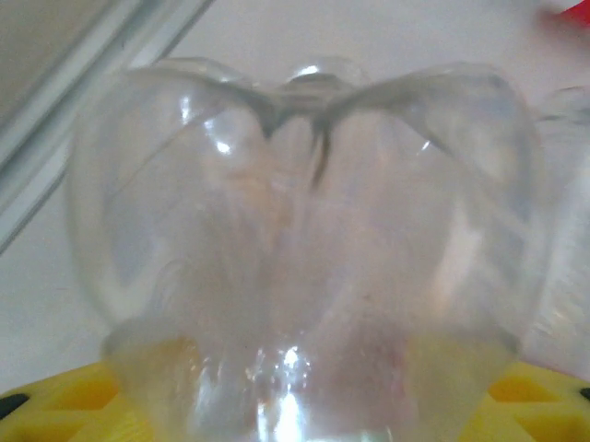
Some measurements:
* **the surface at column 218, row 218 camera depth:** 16.1 centimeters
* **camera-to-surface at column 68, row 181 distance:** 15.5 centimeters
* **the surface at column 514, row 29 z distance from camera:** 18.4 centimeters
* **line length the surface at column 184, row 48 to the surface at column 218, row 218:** 7.8 centimeters
